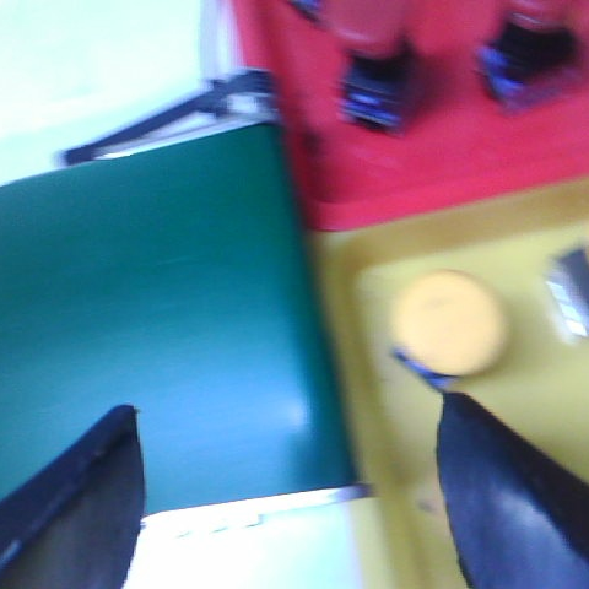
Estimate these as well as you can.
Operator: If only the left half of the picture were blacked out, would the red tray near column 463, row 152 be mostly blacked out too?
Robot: no
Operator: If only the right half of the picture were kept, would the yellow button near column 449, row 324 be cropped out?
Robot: no
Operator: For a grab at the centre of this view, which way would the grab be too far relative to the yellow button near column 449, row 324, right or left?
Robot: left
